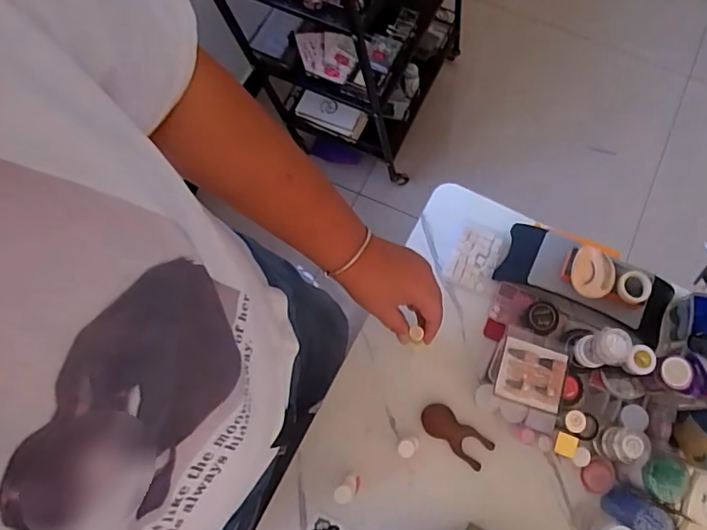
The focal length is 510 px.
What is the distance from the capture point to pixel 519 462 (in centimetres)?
57.7

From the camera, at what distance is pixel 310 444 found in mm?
628

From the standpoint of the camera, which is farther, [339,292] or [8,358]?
[339,292]

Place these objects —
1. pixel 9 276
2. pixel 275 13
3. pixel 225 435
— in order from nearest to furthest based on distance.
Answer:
pixel 9 276 < pixel 225 435 < pixel 275 13

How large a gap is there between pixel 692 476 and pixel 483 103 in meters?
1.384

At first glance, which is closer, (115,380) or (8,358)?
(8,358)

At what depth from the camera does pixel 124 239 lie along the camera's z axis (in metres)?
0.245

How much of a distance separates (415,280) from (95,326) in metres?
0.333

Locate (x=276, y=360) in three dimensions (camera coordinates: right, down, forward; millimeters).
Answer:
(-62, 82, 461)

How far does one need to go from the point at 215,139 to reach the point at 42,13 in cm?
20.7

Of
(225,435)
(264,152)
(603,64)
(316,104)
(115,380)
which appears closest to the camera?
(115,380)

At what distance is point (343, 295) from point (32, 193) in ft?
2.635

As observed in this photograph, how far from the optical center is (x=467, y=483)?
0.582 metres

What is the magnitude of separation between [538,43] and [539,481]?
1.457 metres

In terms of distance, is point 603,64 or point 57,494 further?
point 603,64

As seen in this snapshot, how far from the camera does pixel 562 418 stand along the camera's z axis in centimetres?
52.7

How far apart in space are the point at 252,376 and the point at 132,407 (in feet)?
0.468

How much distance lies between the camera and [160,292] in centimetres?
27.2

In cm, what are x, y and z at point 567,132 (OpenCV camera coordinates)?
(70.7, -43.8, 156.1)

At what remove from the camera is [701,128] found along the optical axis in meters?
1.423

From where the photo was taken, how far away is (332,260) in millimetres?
506

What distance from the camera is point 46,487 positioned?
228mm

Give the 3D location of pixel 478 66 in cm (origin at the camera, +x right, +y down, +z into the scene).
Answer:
(41.8, -66.1, 160.8)
